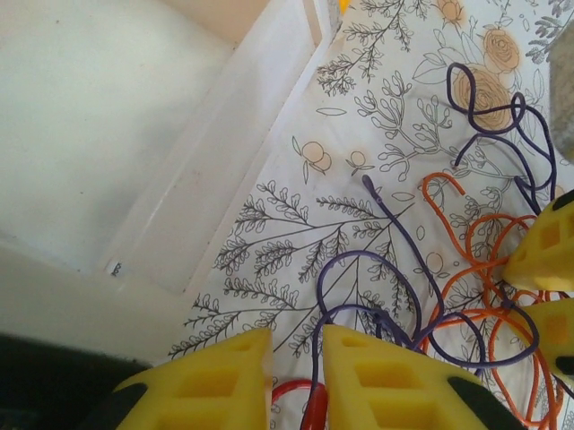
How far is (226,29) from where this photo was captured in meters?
0.13

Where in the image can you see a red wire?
[300,382]

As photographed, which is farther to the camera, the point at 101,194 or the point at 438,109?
the point at 438,109

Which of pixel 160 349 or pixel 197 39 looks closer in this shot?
pixel 160 349

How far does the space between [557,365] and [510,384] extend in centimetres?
2.6

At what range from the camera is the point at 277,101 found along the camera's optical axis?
0.329 ft

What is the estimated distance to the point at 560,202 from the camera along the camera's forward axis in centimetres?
13.7

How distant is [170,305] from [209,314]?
40mm

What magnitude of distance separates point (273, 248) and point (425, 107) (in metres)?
0.10

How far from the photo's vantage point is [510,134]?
183mm

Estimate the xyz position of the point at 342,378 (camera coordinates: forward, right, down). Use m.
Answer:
(0.065, 0.010, 0.030)

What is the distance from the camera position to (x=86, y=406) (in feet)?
0.21

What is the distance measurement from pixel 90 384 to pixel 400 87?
0.536 ft

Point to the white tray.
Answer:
[134,134]

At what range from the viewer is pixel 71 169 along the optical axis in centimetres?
10.8

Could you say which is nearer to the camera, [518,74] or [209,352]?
[209,352]

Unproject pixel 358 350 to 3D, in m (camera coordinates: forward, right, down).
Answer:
(0.075, 0.015, 0.029)

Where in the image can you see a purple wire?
[360, 253]

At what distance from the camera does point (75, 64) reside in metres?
0.12

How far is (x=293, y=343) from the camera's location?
0.12 m
